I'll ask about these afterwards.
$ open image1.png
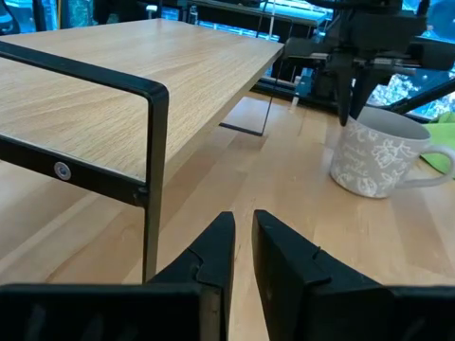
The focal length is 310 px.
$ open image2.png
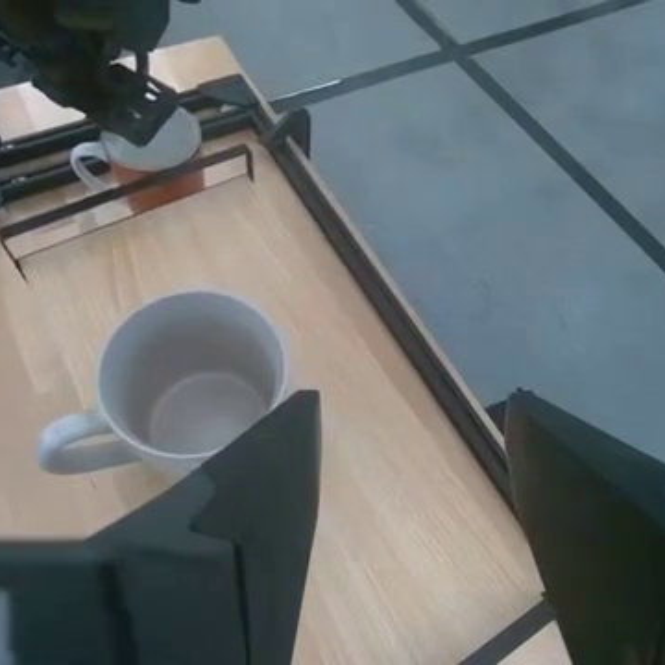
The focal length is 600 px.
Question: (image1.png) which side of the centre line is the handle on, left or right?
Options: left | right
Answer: right

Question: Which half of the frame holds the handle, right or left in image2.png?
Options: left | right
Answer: left

